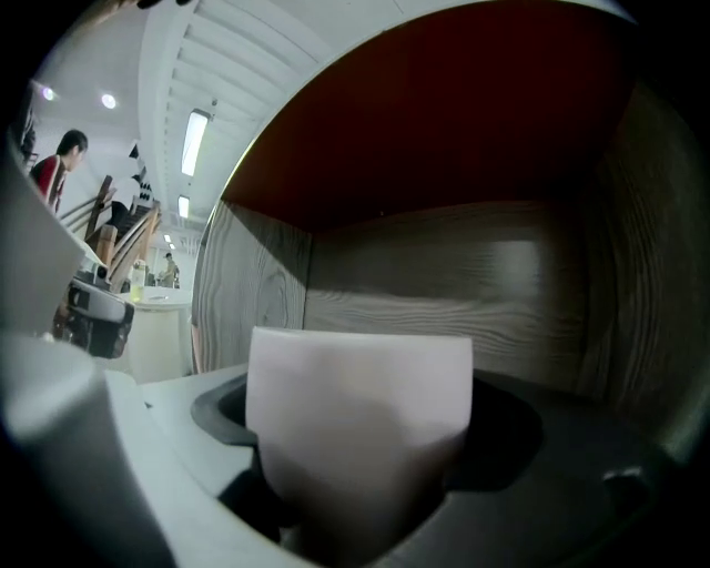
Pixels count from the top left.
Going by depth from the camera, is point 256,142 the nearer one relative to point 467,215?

Yes.

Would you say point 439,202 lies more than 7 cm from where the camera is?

Yes.

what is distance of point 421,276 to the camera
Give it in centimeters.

Roughly 14.3 cm.

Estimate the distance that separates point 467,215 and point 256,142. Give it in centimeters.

Roughly 16.8 cm.

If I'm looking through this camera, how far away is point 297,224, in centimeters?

Roughly 21.1 cm.

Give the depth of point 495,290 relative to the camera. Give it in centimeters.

Roughly 10.4 cm.

